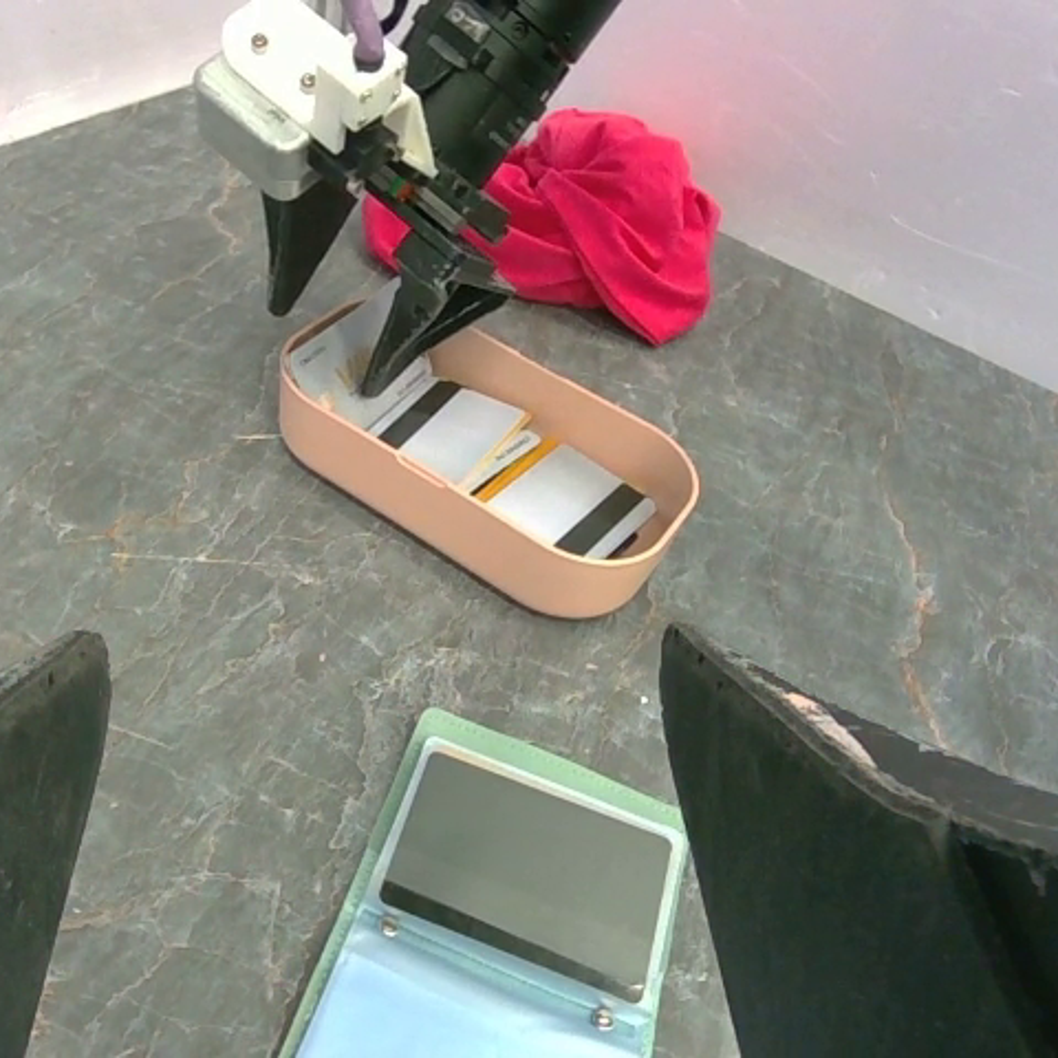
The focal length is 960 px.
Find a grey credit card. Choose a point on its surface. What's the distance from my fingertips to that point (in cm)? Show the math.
Where the fingertips would meet: pixel (381, 651), depth ≈ 14.9 cm
Grey credit card: pixel (532, 871), depth ≈ 30.6 cm
Ahead = object depth - fingertip depth = 30.6 - 14.9 = 15.7 cm
Right of the fingertips ≈ 4.6 cm
Down from the fingertips ≈ 9.1 cm
Distance = √(ahead² + right² + down²) = √(15.7² + 4.6² + 9.1²) = 18.7 cm
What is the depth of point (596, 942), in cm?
29.5
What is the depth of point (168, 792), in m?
0.325
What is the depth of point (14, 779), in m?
0.110
